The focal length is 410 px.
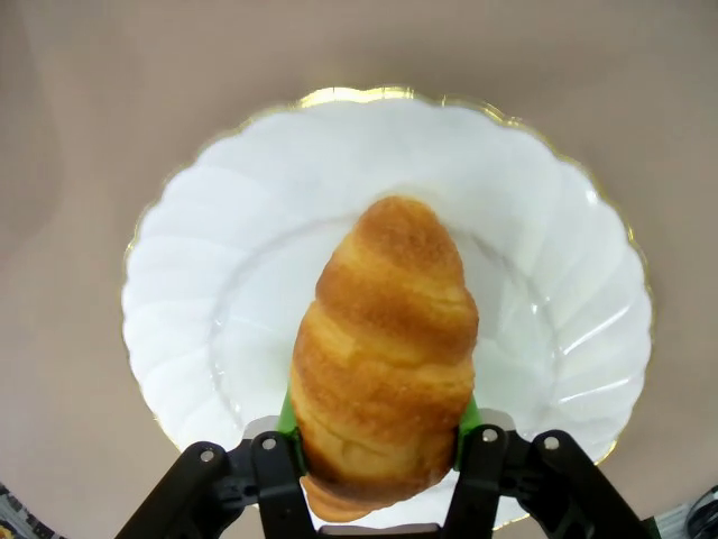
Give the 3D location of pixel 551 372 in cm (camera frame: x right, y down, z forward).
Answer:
(7.4, 3.7, 14.3)

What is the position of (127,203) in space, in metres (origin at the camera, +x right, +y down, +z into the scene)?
(-0.095, -0.030, 0.145)

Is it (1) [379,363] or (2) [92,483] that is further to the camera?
(2) [92,483]

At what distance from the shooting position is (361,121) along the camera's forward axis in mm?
109

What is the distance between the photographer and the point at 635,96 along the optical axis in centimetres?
10.4

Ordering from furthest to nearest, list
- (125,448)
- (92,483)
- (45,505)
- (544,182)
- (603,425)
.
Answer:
(45,505) > (92,483) > (125,448) > (603,425) > (544,182)

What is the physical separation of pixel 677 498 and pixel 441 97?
0.293m

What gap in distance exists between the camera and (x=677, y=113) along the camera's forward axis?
103 mm

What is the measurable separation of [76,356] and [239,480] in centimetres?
15.4

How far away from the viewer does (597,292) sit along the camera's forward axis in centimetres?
12.3

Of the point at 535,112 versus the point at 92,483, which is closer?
the point at 535,112

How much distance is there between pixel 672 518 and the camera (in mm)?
193

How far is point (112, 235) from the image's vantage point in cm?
15.2

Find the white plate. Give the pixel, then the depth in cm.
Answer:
[202, 257], 13.8 cm

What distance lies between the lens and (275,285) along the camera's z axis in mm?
142

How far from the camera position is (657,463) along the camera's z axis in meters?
0.172

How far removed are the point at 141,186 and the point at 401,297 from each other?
0.110 meters

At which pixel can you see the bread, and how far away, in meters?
[384, 354], 0.112 meters

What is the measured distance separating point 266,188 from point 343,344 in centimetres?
5.4
